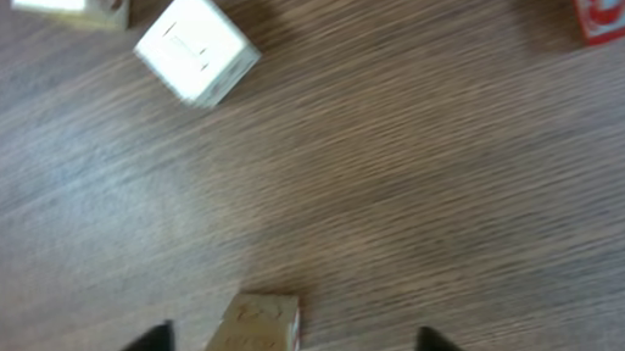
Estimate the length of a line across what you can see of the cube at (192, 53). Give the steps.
Actual span ≈ 3.2 cm
Edge pixels: (165, 81), (227, 18)
Span in pixels = √((227 − 165)² + (81 − 18)²) = 88 px
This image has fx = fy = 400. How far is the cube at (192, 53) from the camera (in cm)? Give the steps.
Distance = focal length × actual span / span in pixels = 400 × 3.2 / 88 = 14.5 cm
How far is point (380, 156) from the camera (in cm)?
17.0
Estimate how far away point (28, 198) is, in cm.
19.3
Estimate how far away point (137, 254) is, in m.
0.192
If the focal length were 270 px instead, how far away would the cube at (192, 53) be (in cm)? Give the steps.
Distance = focal length × actual span / span in pixels = 270 × 3.2 / 88 = 9.8 cm
